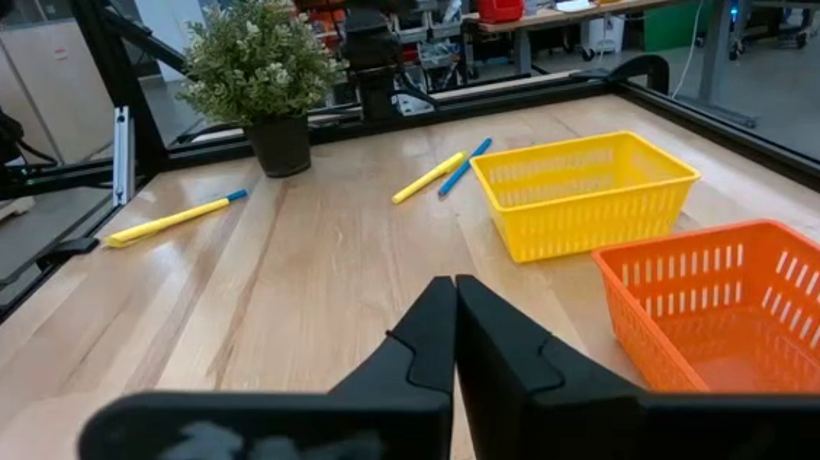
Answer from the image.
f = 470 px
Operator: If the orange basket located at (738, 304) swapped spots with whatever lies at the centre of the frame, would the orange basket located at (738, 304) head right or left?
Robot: left
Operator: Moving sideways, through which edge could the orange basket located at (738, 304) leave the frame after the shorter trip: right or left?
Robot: right
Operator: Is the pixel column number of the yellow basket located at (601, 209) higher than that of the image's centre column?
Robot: yes
